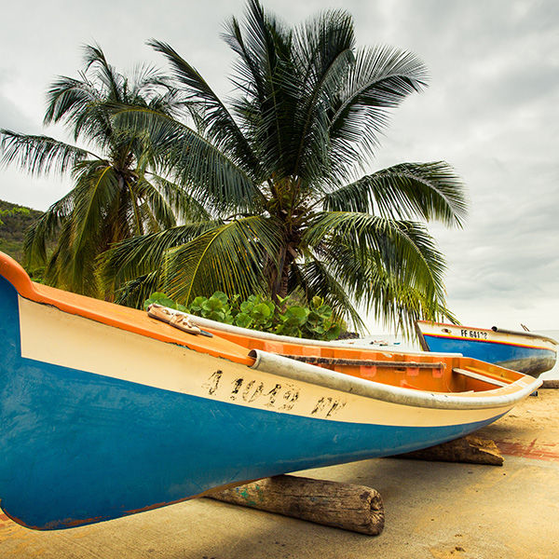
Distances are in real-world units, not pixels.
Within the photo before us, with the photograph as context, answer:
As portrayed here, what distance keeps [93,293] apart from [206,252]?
583 cm

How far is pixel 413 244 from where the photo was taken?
578 cm

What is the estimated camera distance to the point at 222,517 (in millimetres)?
2277

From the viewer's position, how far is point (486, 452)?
10.2 ft

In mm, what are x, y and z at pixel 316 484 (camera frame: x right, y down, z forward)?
(197, 1097, 2150)

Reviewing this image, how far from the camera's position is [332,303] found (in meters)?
8.48

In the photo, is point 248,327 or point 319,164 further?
point 319,164

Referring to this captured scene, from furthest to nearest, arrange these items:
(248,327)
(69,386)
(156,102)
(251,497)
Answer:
1. (156,102)
2. (248,327)
3. (251,497)
4. (69,386)

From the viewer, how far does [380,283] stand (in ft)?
23.9

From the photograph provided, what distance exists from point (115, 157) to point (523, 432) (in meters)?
10.9

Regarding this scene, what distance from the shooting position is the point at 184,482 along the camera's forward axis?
158cm

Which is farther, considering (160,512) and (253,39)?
(253,39)

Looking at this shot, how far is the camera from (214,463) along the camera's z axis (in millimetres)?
1578

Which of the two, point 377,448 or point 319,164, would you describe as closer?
point 377,448

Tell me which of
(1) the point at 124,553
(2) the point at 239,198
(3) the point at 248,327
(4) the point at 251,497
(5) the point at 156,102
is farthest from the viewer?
(5) the point at 156,102

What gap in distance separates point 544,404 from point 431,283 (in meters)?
2.51

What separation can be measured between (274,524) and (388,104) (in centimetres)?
713

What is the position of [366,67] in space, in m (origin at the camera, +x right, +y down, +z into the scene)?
(1.55, -3.78, 7.15)

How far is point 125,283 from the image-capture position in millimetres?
7570

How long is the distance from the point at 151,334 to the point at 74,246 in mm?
9138

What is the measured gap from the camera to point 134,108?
6348mm

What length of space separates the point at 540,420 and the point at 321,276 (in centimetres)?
481

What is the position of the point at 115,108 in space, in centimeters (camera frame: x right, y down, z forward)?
(-262, -274, 643)
